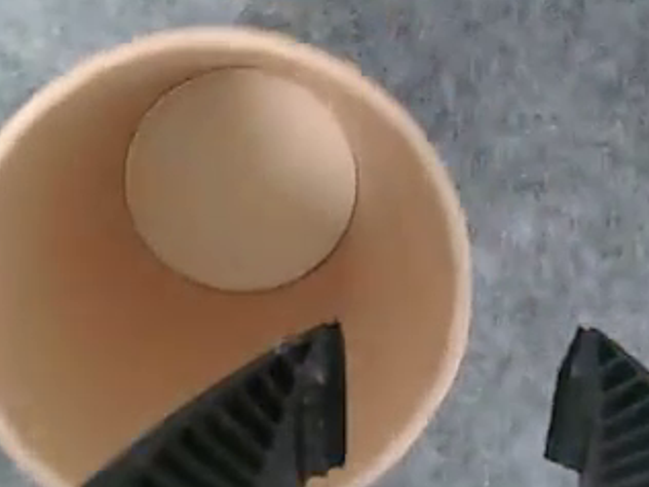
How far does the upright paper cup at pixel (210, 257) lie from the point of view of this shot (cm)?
22.6 cm
